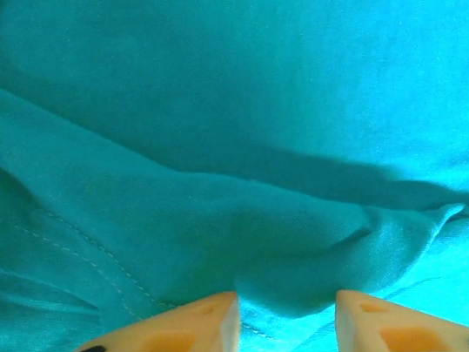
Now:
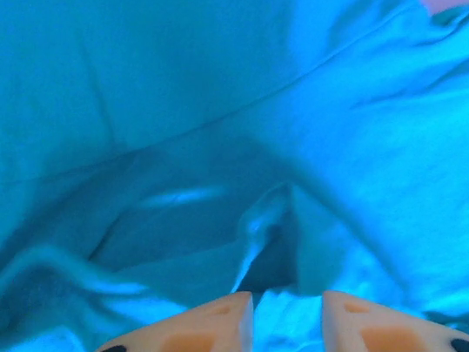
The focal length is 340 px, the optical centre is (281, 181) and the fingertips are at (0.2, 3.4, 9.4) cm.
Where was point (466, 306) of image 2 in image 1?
[462, 183]
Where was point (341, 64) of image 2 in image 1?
out of view
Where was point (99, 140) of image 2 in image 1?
out of view
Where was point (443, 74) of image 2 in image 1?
out of view
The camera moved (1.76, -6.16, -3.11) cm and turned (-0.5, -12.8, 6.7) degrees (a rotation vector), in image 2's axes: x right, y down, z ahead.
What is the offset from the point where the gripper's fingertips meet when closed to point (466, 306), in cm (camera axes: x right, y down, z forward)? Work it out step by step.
Same point in image 1: (462, 183)
Lens distortion: small
Corrected for the turn = (462, 183) rotated by (0.5, 12.8, -6.7) degrees = (573, 151)
Parallax in y = 151 - 306 = -155 px
Pixels from centre = 151 - 181 = -30 px
Depth = (focal length · move down - pixels from centre · move ahead) / parallax = (340 · (-6.16) - (-30) · (-3.11)) / (-155) = (-2094.4 - 93.3) / (-155) = -2187.7 / (-155) = 14.1 cm
Right of the camera = (x - centre x) · depth / focal length = (466 - 281) · 14.1 / 340 = 7.7 cm
Down from the camera = (y - centre y) · depth / focal length = (306 - 181) · 14.1 / 340 = 5.2 cm
From the fingertips = (right, down, depth) - fingertips = (7.7, 5.2, 14.1) - (0.2, 3.4, 9.4) = (7.5, 1.8, 4.7) cm
If I closed now, would that point be between the fingertips? no
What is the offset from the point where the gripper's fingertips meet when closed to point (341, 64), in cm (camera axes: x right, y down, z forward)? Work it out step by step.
Same point in image 1: out of view, so can't triangulate
Depth by eye ≈ 12.3 cm
Right of the camera = (x - centre x) · depth / focal length = (341 - 281) · 12.3 / 340 = 2.2 cm
Down from the camera = (y - centre y) · depth / focal length = (64 - 181) · 12.3 / 340 = -4.2 cm
From the fingertips = (right, down, depth) - fingertips = (2.2, -4.2, 12.3) - (0.2, 3.4, 9.4) = (2.0, -7.6, 2.9) cm
If I closed now, would that point be between the fingertips? no
